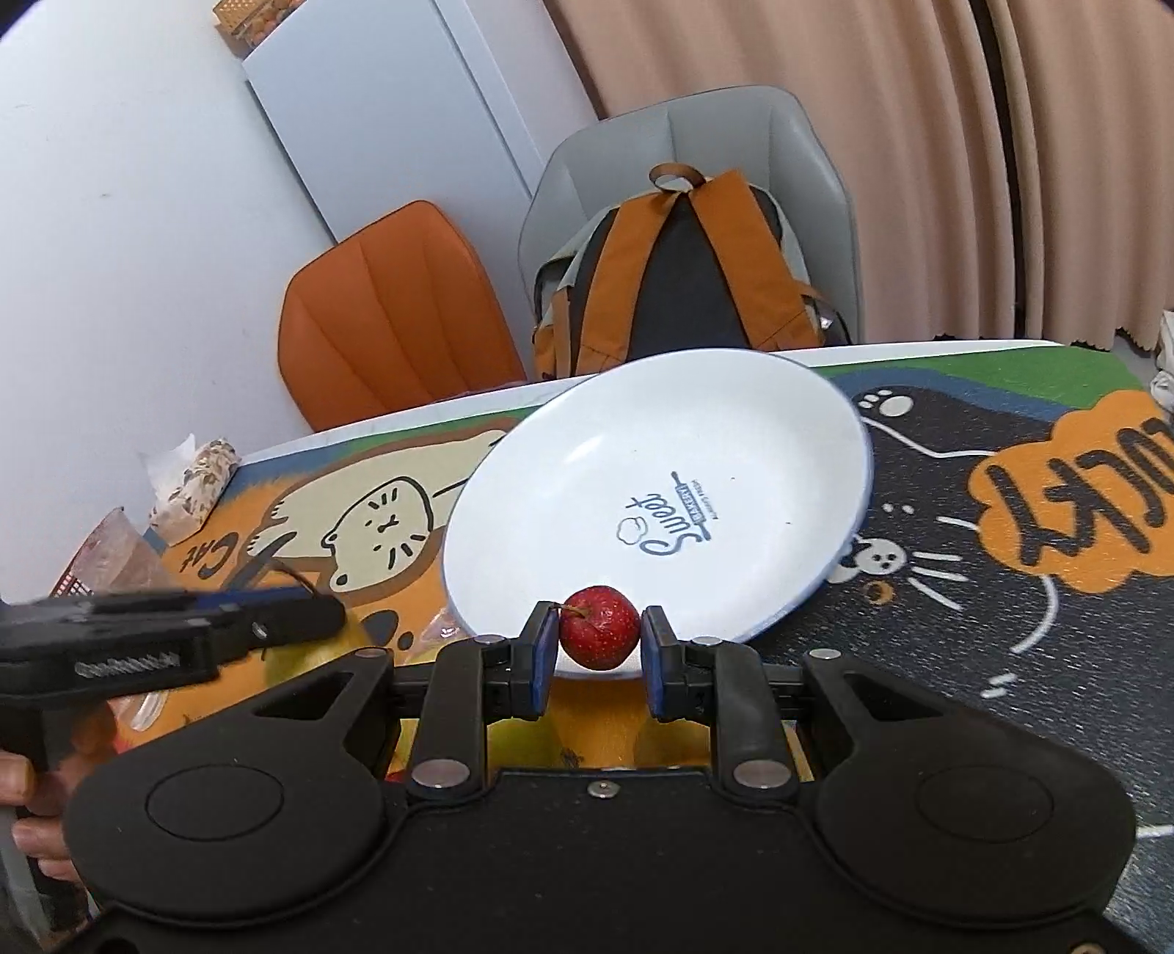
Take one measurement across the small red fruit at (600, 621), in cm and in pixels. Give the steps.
Physical span ≈ 2.2 cm
Edge pixels: (600, 585), (600, 671)
Span in pixels = 671 - 585 = 86 px
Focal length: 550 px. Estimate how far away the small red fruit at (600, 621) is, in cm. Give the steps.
Distance from the camera = focal length · physical span / span in pixels = 550 · 2.2 / 86 = 14.1 cm
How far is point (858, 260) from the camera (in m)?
0.538
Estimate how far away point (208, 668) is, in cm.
12.4
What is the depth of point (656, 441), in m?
0.314
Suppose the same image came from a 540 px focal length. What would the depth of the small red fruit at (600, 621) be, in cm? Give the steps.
Distance from the camera = focal length · physical span / span in pixels = 540 · 2.2 / 86 = 13.8 cm
